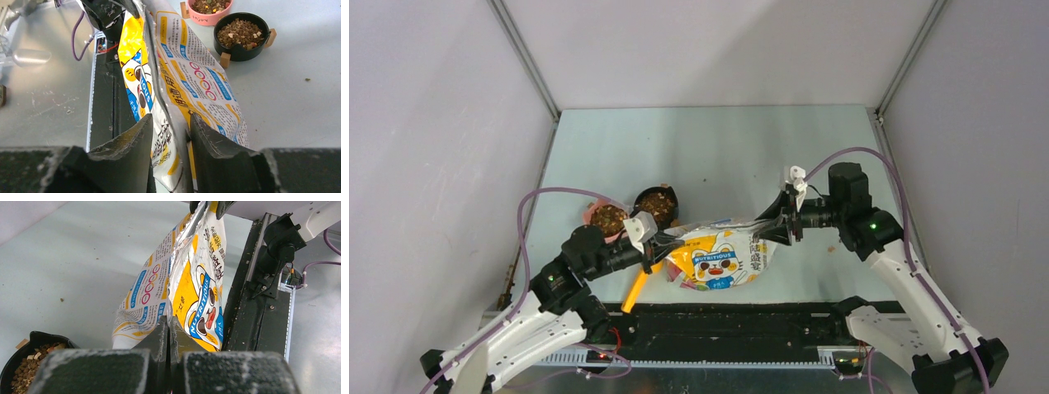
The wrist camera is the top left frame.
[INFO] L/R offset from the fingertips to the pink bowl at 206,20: 9.6 centimetres right
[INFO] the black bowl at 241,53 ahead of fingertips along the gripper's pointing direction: 25.2 centimetres
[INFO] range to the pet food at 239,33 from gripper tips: 35.9 centimetres
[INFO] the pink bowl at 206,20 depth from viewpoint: 47.4 centimetres
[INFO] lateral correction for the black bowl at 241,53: 16.1 centimetres right
